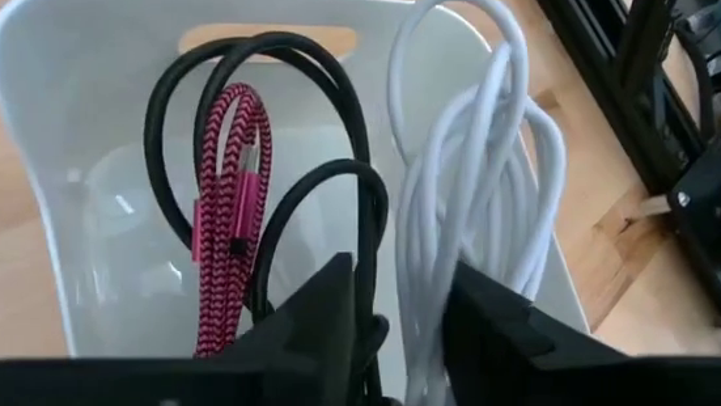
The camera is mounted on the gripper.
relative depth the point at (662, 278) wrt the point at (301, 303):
22.3 cm
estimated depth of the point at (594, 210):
28.5 cm
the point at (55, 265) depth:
13.8 cm
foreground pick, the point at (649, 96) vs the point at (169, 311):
The point at (169, 311)
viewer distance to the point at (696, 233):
29.4 cm
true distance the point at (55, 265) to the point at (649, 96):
36.5 cm
